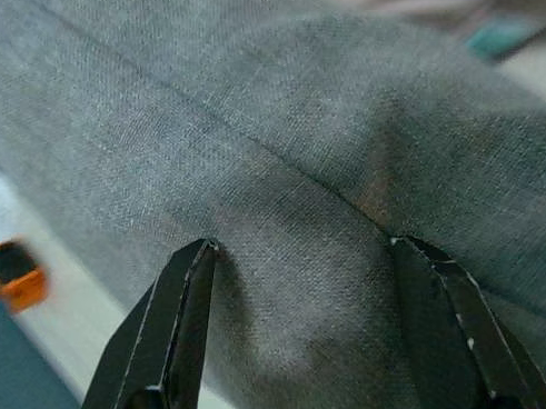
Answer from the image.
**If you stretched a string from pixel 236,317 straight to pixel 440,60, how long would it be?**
78 millimetres.

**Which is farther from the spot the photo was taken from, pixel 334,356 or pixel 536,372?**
Pixel 334,356.

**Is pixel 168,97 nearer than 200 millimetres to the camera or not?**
Yes.

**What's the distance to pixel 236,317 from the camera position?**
109 millimetres.

